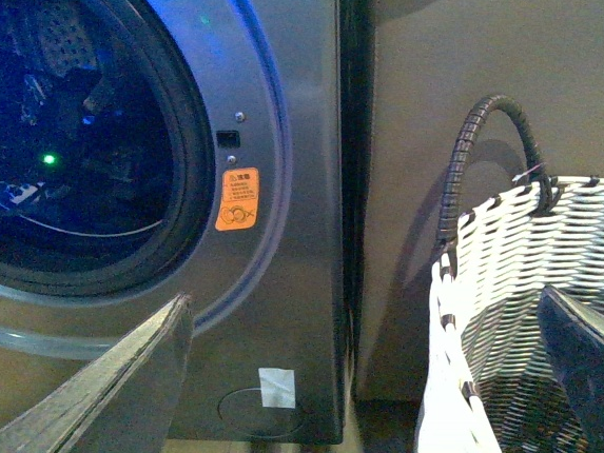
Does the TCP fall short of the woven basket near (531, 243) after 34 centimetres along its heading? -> No.
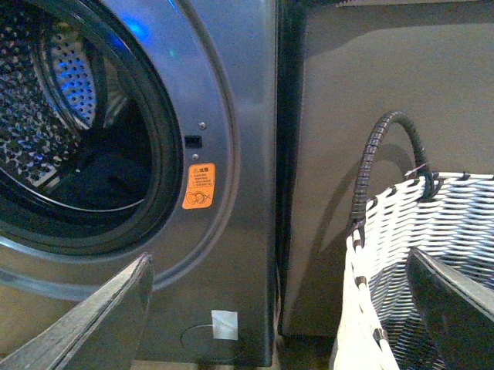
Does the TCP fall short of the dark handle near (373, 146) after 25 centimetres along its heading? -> No.
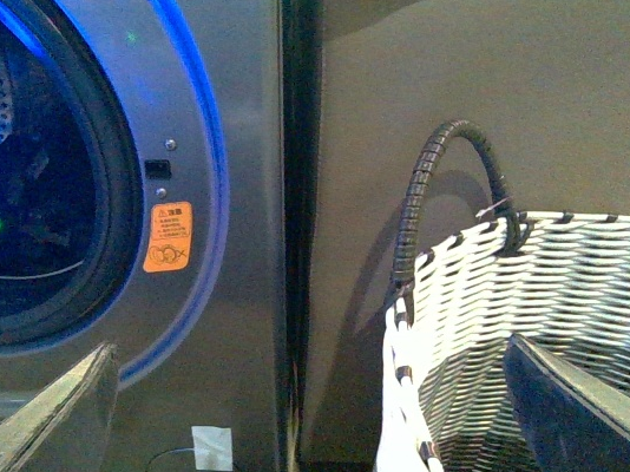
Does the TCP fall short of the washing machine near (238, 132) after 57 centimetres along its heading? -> No.
